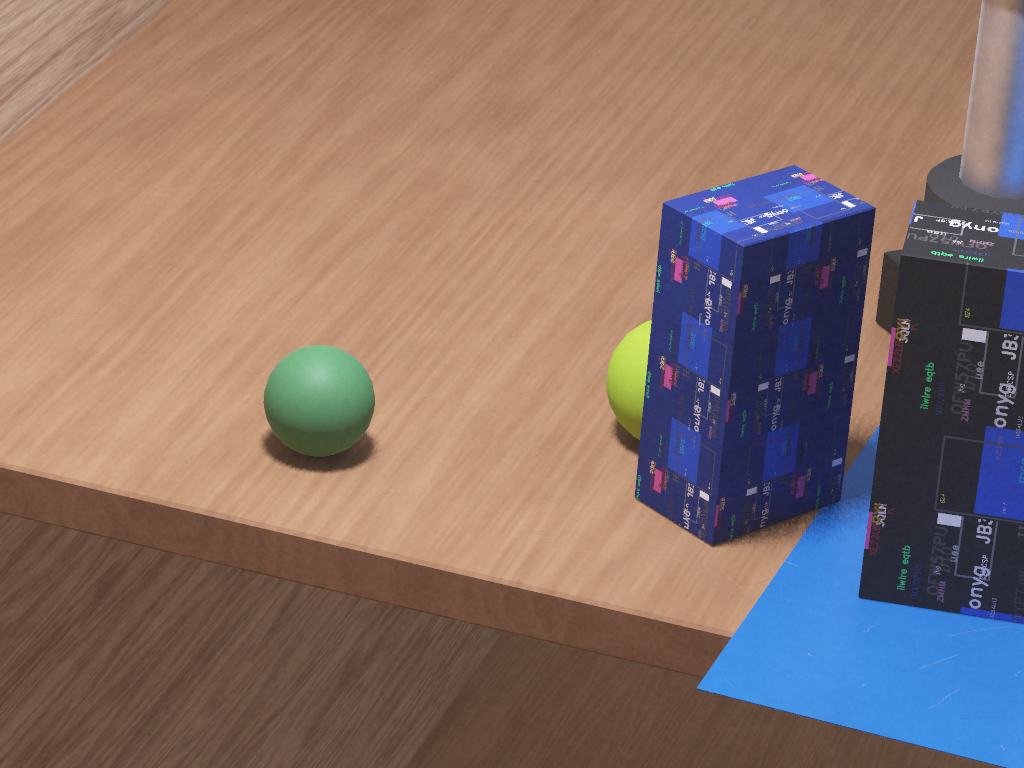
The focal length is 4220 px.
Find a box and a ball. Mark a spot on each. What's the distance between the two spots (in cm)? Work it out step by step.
Box: pixel (753, 352), depth ≈ 209.3 cm
Ball: pixel (319, 400), depth ≈ 215.5 cm
Offset in the image plane ≈ 22.0 cm
Depth offset = 215.5 − 209.3 = 6.2 cm
Straight-line distance = √(offset in the image plane² + depth offset²) = √(22.0² + 6.2²) = 22.9 cm
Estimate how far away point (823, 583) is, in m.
2.107
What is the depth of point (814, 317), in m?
2.113
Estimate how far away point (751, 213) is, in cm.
209.2
